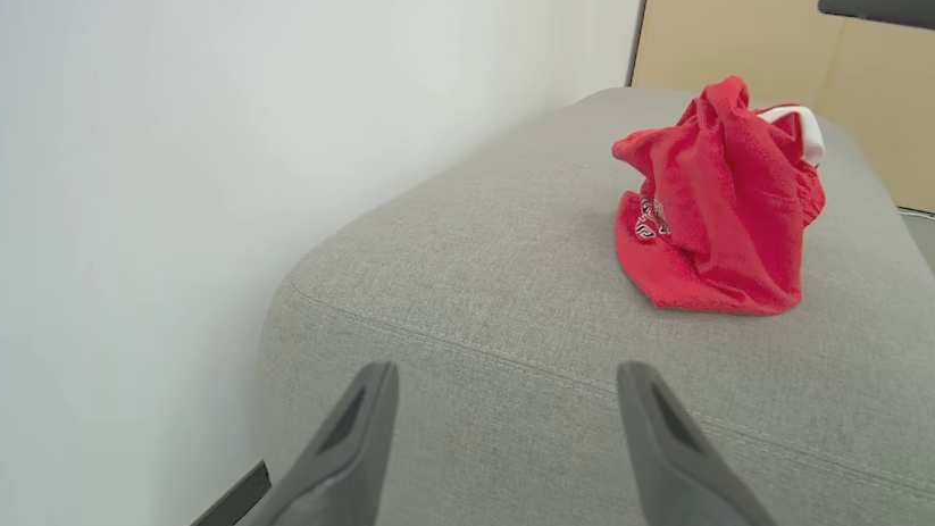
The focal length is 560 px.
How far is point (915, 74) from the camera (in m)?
1.46
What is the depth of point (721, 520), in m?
0.07
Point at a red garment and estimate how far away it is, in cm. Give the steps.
Pixel: (723, 209)
Endpoints: (716, 85), (722, 312)
Size in the image = √((722 − 716)² + (312 − 85)²) = 227 px
True size ≈ 13.9 cm
Depth = focal length × true size ÷ size in the image = 560 × 13.9 ÷ 227 = 34.3 cm
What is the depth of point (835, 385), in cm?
32.1
